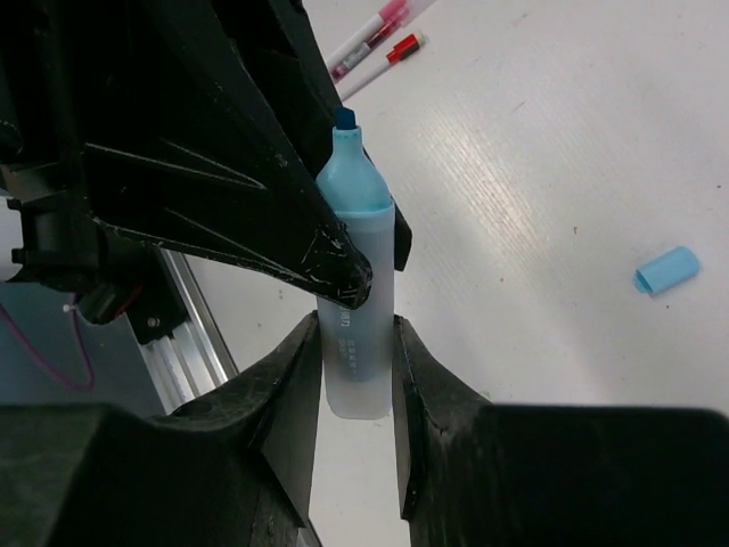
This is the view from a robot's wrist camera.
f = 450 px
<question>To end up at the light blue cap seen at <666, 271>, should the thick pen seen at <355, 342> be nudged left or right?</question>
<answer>right</answer>
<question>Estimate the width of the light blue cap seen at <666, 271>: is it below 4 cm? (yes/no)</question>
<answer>yes</answer>
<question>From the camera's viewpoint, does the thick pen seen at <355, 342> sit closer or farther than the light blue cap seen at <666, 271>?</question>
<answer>closer</answer>
